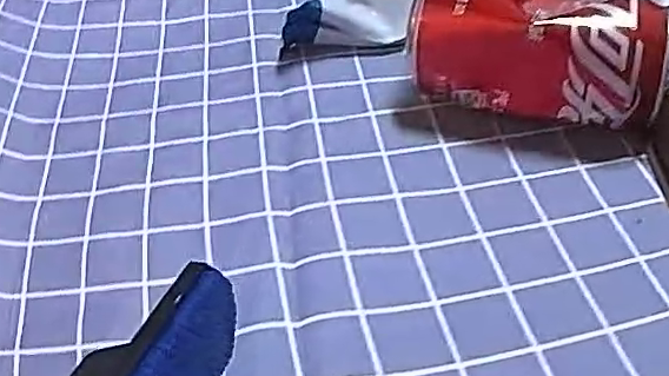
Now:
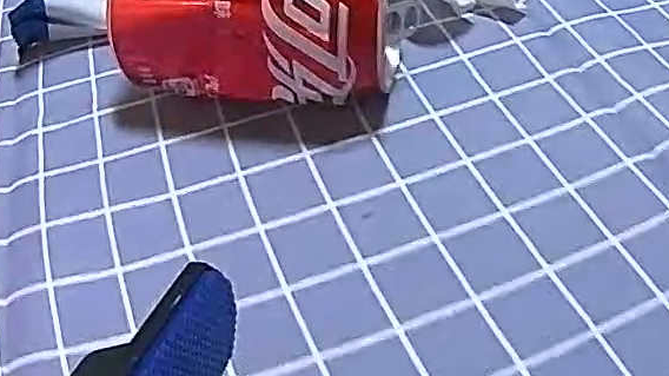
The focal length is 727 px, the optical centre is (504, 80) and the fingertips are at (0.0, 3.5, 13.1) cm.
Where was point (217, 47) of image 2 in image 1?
[517, 67]
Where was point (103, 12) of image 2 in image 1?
[377, 24]
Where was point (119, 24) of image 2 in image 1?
[425, 35]
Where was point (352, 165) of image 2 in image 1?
[619, 180]
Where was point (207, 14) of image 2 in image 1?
[518, 36]
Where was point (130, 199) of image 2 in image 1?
[417, 189]
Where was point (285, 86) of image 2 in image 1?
[574, 107]
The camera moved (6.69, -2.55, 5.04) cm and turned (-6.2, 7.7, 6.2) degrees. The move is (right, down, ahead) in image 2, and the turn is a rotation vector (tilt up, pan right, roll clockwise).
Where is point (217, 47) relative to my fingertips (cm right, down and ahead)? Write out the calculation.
Match in image 1: (517, 67)
Lens distortion: too large to triangulate
Depth ~ 25.2 cm
Right of the camera ~ -10.5 cm
Down from the camera ~ -1.2 cm
From the fingertips = (right, down, depth) - fingertips = (-10.5, -1.2, 25.2) - (0.0, 3.5, 13.1) = (-10.5, -4.7, 12.1) cm
Is that point where the fingertips would close? no
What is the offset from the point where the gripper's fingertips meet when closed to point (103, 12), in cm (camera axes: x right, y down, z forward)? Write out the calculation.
Match in image 1: (377, 24)
Lens distortion: too large to triangulate
Depth ~ 30.1 cm
Right of the camera ~ -18.7 cm
Down from the camera ~ -3.2 cm
From the fingertips = (right, down, depth) - fingertips = (-18.7, -3.2, 30.1) - (0.0, 3.5, 13.1) = (-18.7, -6.7, 17.0) cm
Is that point where the fingertips would close? no
